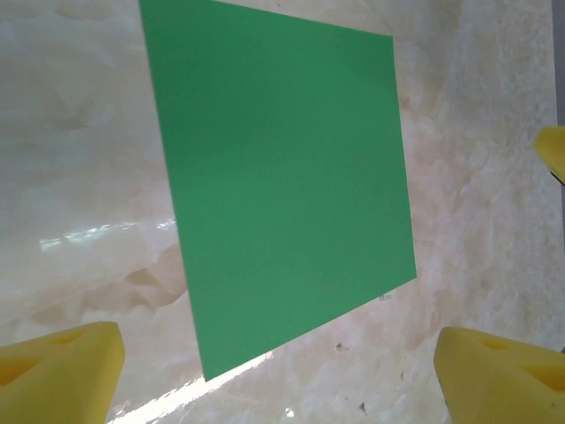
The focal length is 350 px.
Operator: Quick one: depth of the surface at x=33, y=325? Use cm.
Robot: 13.2 cm.
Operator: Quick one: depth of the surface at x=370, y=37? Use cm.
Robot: 24.9 cm.
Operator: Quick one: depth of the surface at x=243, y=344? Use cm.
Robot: 18.7 cm.
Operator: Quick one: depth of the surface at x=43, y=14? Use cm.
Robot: 13.3 cm.
